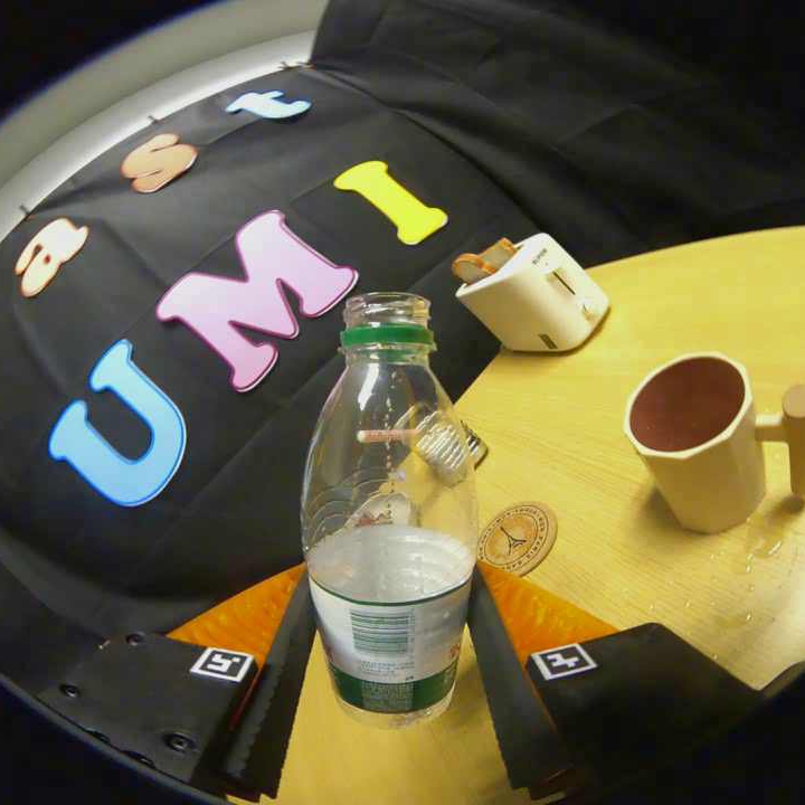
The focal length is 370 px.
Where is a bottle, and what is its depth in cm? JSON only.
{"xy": [390, 493], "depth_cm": 10.4}
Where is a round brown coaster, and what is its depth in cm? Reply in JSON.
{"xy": [519, 534], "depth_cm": 31.8}
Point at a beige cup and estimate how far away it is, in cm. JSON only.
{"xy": [698, 432], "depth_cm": 18.5}
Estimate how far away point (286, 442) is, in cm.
65.4
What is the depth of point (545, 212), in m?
0.867
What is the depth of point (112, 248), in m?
0.543
